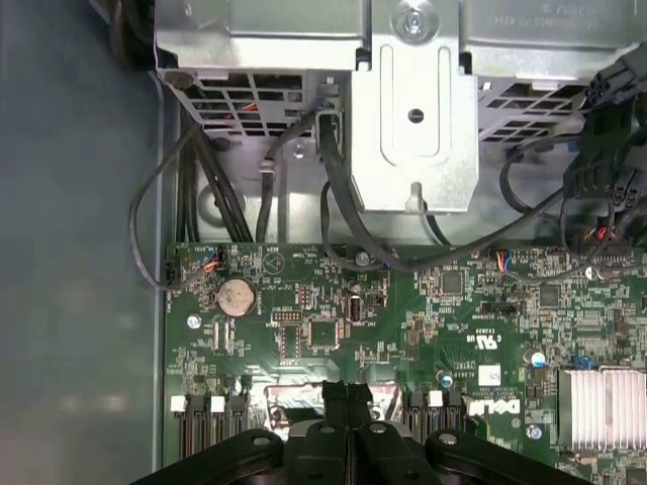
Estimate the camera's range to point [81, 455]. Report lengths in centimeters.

14.6

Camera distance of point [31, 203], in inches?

4.7

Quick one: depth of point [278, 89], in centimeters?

17.0

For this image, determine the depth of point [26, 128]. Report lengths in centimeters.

11.7

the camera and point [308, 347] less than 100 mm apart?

No.

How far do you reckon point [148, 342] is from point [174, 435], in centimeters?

5.7

